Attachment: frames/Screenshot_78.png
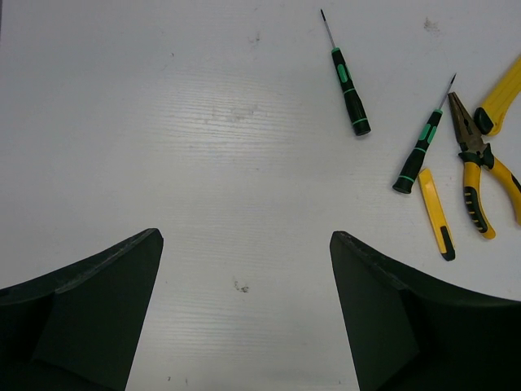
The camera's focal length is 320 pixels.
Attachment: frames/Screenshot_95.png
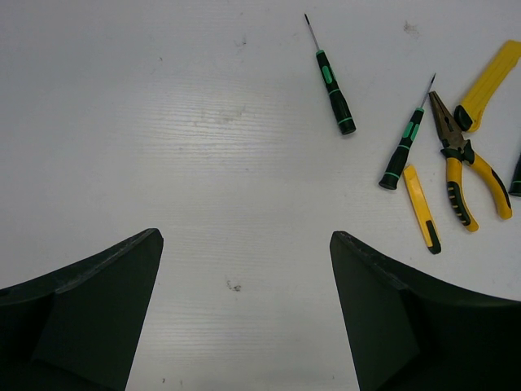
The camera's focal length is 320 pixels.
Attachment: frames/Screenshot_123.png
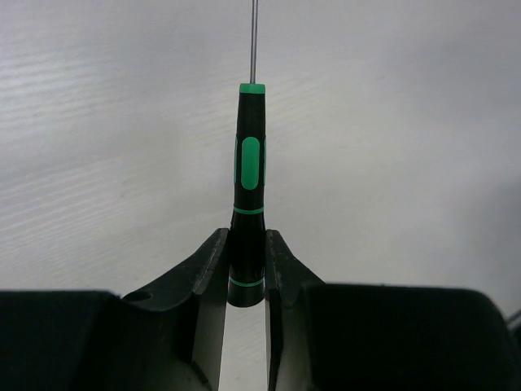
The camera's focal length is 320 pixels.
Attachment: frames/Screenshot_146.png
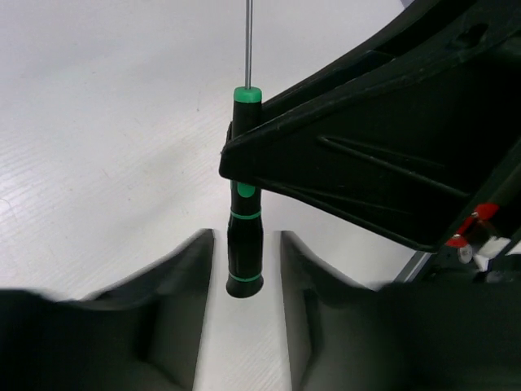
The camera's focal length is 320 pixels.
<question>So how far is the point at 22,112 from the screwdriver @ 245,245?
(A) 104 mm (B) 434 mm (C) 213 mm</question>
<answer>(C) 213 mm</answer>
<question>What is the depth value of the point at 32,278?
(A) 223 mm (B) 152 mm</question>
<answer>(A) 223 mm</answer>
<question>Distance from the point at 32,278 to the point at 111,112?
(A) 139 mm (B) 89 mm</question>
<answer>(A) 139 mm</answer>
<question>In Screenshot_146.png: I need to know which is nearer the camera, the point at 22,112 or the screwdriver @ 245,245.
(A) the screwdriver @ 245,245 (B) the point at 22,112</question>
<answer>(A) the screwdriver @ 245,245</answer>
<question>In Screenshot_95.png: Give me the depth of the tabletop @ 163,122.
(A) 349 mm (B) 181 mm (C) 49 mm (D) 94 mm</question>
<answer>(A) 349 mm</answer>
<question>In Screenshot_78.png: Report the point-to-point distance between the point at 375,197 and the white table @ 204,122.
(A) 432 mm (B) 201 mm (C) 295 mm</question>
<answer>(B) 201 mm</answer>
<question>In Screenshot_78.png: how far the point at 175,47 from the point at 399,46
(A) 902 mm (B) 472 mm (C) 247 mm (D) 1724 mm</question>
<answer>(C) 247 mm</answer>
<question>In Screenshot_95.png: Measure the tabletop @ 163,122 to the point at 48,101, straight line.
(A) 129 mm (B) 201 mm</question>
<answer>(A) 129 mm</answer>
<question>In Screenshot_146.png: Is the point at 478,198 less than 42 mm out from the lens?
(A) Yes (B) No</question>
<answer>(B) No</answer>
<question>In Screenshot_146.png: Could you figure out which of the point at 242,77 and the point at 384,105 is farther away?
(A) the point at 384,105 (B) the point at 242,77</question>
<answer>(B) the point at 242,77</answer>
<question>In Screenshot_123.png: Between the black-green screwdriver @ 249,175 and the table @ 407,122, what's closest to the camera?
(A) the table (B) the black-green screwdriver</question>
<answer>(B) the black-green screwdriver</answer>
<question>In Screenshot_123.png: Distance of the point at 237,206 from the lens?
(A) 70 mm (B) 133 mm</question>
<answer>(B) 133 mm</answer>
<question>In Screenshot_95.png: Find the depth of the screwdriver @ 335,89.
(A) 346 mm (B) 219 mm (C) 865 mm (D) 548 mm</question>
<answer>(A) 346 mm</answer>
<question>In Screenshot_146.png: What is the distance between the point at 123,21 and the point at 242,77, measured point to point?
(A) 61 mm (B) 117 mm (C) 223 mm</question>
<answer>(B) 117 mm</answer>
